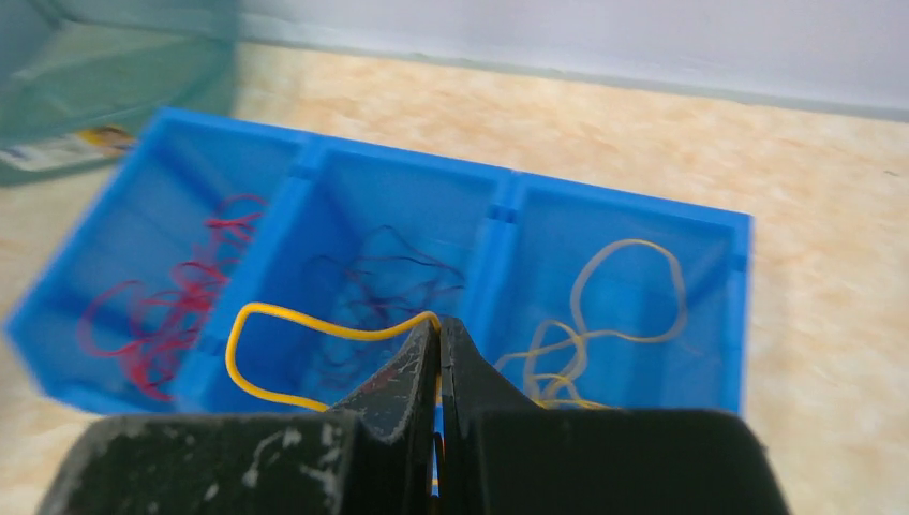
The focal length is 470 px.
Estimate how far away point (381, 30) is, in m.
0.556
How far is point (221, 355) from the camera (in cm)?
28.4
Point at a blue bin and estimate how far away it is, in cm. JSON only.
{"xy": [206, 160], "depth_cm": 41.7}
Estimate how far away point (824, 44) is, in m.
0.426
